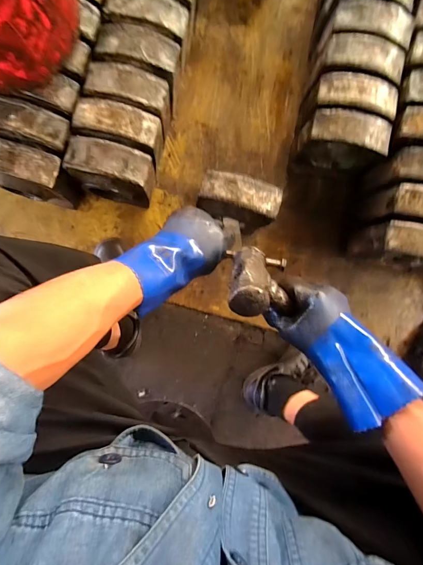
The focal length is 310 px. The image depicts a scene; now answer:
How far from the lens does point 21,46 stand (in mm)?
457

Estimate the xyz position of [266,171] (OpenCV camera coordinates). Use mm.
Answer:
(140, -287, 791)

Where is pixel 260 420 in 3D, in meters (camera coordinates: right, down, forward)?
(0.123, 0.347, 0.807)

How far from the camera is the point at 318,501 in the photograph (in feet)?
1.390

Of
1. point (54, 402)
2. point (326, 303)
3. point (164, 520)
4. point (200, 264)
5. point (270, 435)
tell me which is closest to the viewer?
point (164, 520)

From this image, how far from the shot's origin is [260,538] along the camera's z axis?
265 millimetres

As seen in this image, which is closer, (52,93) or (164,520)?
(164,520)

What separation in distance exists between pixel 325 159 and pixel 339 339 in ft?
1.766

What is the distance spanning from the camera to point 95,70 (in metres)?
0.571

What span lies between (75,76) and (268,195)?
17.18 inches

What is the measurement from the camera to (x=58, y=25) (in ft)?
1.587

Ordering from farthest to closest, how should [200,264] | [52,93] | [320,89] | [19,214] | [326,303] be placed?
[19,214] → [320,89] → [52,93] → [200,264] → [326,303]

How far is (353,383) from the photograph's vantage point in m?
0.363

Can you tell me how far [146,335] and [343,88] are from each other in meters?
0.674

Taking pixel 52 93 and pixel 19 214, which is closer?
pixel 52 93

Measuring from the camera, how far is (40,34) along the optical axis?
0.465 metres

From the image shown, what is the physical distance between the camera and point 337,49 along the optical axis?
615 millimetres

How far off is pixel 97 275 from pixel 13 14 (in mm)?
405

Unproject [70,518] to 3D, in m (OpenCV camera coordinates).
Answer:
(-0.088, 0.146, 0.196)

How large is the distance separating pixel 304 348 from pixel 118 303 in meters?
0.234

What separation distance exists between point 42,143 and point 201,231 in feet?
1.248

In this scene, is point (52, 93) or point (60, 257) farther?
point (52, 93)

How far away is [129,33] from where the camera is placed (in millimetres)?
564
